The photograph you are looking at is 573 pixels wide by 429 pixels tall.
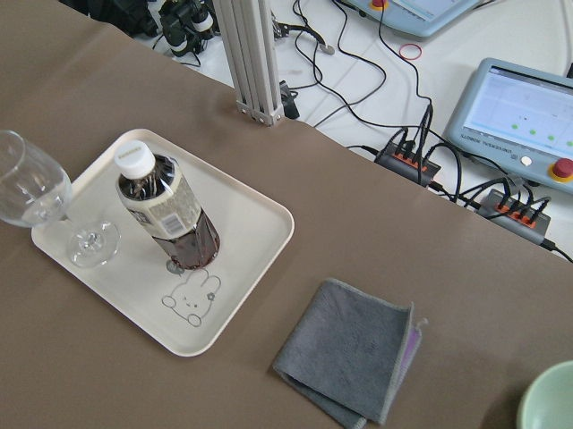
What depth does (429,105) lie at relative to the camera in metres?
0.723

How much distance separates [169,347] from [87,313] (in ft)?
0.387

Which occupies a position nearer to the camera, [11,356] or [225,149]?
[11,356]

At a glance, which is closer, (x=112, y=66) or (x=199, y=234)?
(x=199, y=234)

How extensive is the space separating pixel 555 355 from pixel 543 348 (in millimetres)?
13

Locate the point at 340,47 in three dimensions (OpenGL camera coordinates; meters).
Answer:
(0.106, 0.332, -0.829)

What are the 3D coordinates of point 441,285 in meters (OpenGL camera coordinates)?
(0.182, -0.085, -0.488)

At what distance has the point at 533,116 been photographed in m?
0.678

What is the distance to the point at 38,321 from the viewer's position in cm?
50.4

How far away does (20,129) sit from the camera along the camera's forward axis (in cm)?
65.4

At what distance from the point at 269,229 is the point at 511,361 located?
31.4cm

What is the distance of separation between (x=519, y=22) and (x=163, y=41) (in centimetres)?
72.7

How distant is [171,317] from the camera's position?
49.3 centimetres

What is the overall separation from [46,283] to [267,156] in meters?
0.333

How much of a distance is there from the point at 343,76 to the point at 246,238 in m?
0.423

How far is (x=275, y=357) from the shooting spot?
46.4 cm

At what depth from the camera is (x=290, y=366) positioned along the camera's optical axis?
0.442m

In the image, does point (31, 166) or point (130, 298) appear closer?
point (31, 166)

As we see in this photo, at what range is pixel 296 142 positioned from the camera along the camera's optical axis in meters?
0.599

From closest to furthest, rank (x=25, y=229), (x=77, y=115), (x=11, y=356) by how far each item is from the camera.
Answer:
1. (x=11, y=356)
2. (x=25, y=229)
3. (x=77, y=115)

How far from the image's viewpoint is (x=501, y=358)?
446 millimetres

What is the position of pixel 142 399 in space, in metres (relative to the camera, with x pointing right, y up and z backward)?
(-0.159, -0.204, -0.454)

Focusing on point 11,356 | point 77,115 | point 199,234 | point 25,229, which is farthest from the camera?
point 77,115
